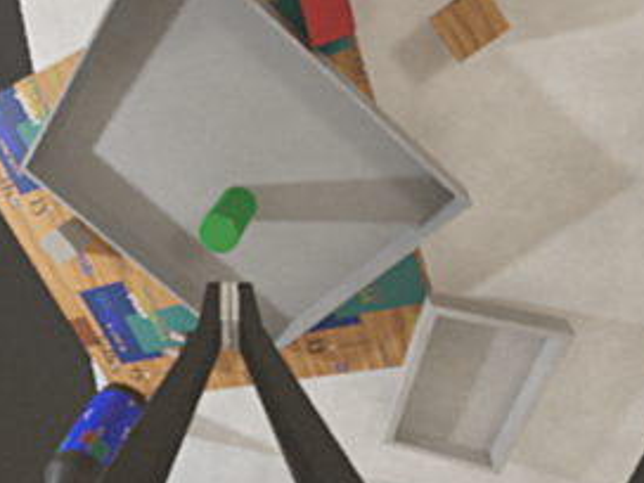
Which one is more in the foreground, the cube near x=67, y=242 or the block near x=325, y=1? It's the block.
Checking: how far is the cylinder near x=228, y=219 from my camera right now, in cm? 34.2 cm, roughly.
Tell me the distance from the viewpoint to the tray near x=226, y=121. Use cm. Maybe 37.1 cm.
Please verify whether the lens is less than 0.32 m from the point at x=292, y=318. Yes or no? no
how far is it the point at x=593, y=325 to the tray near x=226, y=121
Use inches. I get 12.9 in.
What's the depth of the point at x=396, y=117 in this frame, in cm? Roughly 36.5 cm.
